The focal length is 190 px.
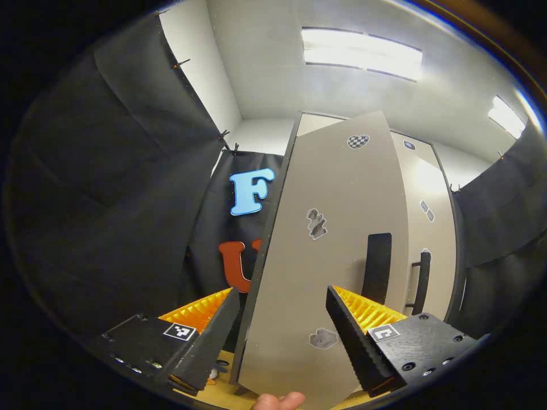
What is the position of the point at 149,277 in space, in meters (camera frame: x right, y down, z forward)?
(-0.571, 0.358, 0.626)

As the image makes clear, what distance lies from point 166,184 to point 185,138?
0.281 meters

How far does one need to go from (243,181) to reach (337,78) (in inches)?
56.66

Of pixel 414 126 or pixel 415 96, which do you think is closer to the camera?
pixel 415 96

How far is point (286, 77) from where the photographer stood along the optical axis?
54.84 inches

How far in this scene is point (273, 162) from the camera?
1.245 m

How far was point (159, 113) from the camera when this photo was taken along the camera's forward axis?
55.9cm

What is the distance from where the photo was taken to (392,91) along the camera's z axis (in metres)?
1.177

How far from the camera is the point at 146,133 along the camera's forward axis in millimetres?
544

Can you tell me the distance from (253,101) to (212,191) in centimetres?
144.4

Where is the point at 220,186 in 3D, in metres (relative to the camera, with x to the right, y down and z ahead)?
(-0.339, -0.134, 1.146)

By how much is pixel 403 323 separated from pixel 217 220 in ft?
3.481

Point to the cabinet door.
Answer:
[428,182]

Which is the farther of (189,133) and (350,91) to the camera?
(350,91)

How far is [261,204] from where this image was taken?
3.550 feet

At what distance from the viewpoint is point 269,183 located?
1165 millimetres

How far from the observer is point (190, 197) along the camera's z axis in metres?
0.964

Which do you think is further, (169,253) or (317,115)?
(169,253)
